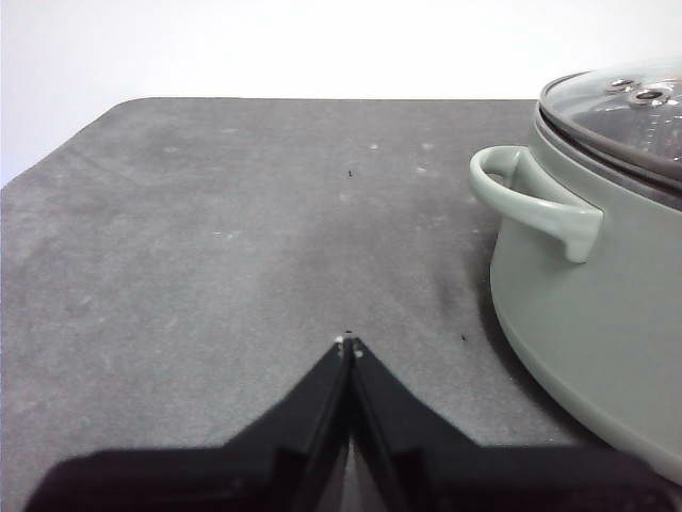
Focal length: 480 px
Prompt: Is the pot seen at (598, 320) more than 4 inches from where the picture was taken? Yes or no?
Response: Yes.

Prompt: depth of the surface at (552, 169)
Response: ~8.6 inches.

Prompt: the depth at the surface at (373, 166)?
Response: ~20.8 inches.

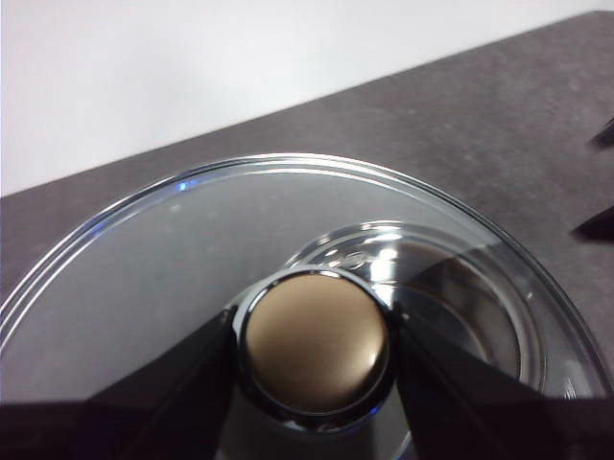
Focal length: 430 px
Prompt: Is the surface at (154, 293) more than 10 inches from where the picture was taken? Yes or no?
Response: No.

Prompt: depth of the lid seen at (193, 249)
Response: ~7.4 inches.

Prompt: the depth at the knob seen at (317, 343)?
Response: ~4.1 inches.

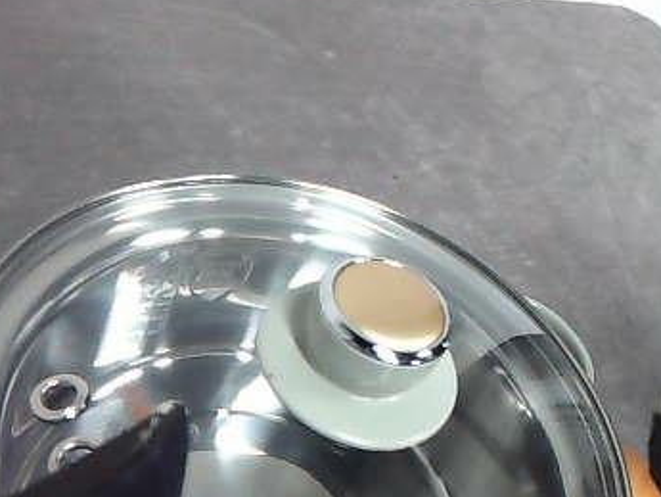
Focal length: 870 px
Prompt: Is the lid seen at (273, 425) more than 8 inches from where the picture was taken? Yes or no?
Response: Yes.

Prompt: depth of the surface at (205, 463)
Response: ~16.5 inches.

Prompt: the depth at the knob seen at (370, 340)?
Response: ~10.3 inches.

